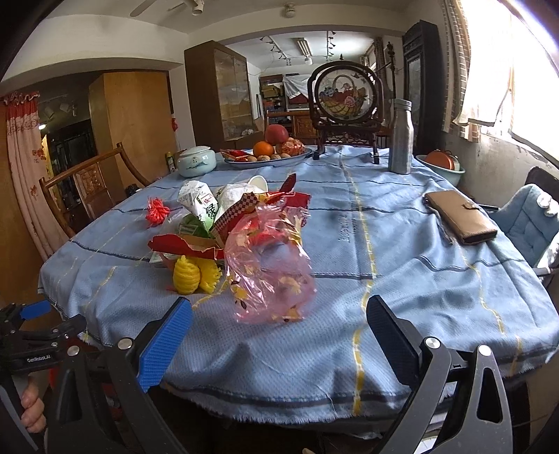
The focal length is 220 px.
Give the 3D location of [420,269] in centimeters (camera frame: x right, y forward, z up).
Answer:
(15.1, 19.6, -3.3)

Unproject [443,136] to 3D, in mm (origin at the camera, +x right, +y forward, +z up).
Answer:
(1274, 1186, 800)

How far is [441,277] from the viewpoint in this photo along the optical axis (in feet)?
0.622

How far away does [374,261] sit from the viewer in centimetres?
23.2

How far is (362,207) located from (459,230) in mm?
174

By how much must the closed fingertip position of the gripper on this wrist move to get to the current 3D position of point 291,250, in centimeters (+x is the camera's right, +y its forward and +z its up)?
(0.6, 1.8, 2.8)

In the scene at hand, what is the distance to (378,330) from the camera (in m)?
0.089

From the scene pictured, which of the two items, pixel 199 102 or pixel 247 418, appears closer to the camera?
pixel 247 418

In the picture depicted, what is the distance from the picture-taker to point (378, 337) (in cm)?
8.8

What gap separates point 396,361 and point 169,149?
9.652ft

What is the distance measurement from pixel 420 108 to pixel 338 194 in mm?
1677

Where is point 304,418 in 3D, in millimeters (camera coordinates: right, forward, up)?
(14, 98, -111)

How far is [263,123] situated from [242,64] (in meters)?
1.594

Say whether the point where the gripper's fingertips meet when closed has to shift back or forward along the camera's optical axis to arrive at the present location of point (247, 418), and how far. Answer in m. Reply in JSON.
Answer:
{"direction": "back", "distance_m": 0.031}

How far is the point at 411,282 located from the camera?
0.183 m

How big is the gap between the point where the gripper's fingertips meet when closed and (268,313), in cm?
2.4

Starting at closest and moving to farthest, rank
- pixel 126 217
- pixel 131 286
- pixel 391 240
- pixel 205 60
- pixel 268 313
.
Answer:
pixel 268 313 < pixel 131 286 < pixel 391 240 < pixel 126 217 < pixel 205 60

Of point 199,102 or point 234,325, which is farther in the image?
point 199,102

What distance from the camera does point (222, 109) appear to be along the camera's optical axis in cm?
223.7

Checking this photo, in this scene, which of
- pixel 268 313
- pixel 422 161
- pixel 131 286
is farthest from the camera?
pixel 422 161

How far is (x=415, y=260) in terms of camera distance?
19.5 centimetres

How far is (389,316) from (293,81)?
5689mm

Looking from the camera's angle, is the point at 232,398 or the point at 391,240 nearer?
the point at 232,398

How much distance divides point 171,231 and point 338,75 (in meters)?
0.696

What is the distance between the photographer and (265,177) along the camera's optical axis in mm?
539

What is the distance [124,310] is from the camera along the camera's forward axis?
0.168m

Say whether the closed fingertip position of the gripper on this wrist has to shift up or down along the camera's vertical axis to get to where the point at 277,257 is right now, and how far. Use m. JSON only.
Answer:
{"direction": "up", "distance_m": 0.023}
